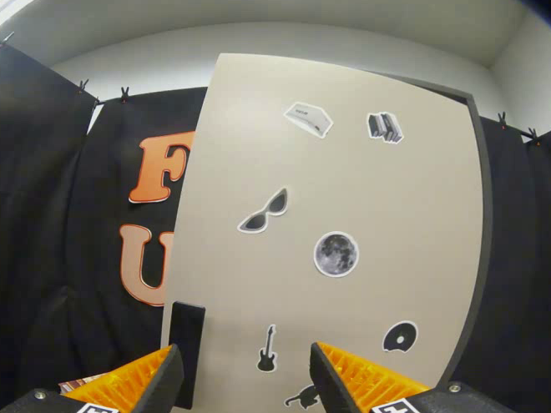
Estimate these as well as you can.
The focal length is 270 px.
Identify whichever of the spot at pixel <54, 108> and the spot at pixel <38, 308> lies farther from the camera. spot at pixel <54, 108>
What distance is the spot at pixel <48, 334> from the camera at? Answer in inches. Round it. Just the number. 27
Which one is closer up, the spot at pixel <396, 383> or the spot at pixel <22, 306>? spot at pixel <396, 383>
From the spot at pixel <48, 334>, how far is the spot at pixel <38, 308>? Answer in inches. Round it. Just the number. 5
What's the distance between the spot at pixel <22, 306> and the spot at pixel <418, 402>? Answer in inches. Round it. Just the number. 47
Which is the more distant of the spot at pixel <418, 402> and the spot at pixel <32, 150>? spot at pixel <32, 150>
Estimate how far the spot at pixel <396, 383> lies from the spot at pixel <32, 150> in the physical scene. Answer in inches. Round it. Just the number. 48
